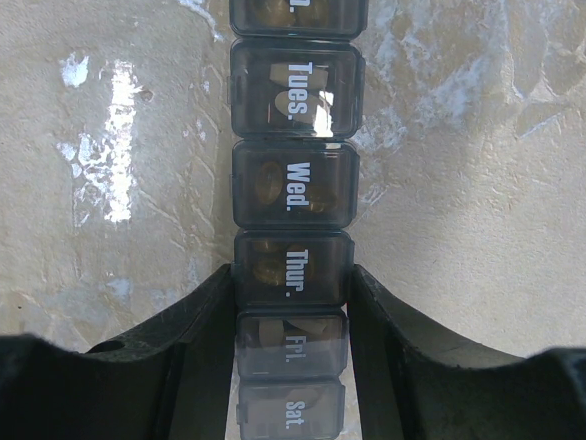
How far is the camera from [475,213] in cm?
15.9

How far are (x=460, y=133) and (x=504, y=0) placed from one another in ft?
0.156

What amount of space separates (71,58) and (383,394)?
135mm

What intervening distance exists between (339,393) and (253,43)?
123 millimetres

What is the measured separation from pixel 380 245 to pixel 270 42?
8.6cm

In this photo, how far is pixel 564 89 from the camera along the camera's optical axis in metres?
0.150

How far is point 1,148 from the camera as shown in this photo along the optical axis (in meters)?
0.130

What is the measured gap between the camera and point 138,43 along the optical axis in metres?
0.127

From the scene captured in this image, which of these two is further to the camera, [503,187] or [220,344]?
[503,187]

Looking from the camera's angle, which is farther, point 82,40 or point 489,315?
point 489,315

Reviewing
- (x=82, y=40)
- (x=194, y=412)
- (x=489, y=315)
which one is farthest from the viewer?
(x=489, y=315)

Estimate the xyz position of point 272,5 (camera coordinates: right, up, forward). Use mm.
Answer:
(-6, 60, 111)

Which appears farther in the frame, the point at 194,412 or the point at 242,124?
the point at 242,124

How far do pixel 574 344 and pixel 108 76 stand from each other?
22.9 cm

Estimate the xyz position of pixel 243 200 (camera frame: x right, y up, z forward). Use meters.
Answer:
(-0.015, 0.006, 0.122)

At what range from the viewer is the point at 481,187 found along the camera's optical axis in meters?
0.156

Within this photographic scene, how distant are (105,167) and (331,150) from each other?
7.8 cm

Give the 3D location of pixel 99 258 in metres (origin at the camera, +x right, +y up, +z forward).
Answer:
(-0.071, -0.014, 0.144)

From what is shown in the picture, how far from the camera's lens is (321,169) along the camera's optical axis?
12.2 centimetres

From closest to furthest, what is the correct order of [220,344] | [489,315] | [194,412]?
[194,412] → [220,344] → [489,315]

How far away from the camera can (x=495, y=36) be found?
0.141m

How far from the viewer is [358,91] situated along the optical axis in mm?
120

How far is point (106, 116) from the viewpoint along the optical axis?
13.2 centimetres
